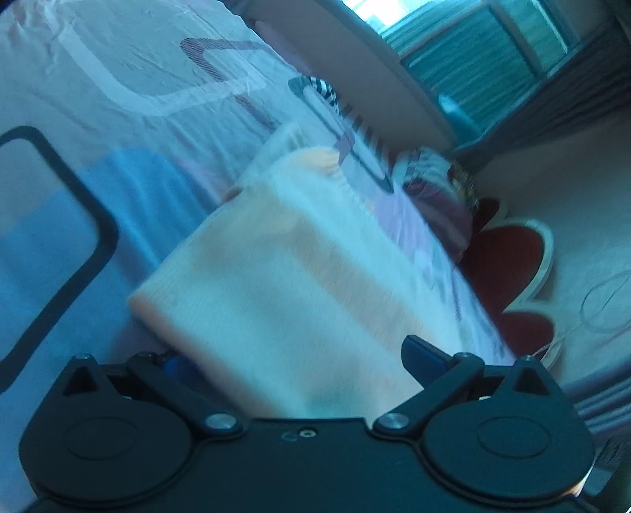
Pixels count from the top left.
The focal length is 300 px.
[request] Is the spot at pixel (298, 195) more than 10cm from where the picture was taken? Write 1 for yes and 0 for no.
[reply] 1
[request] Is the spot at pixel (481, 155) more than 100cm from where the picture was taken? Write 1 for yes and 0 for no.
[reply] 1
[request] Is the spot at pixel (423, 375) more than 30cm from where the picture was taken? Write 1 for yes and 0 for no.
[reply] 0
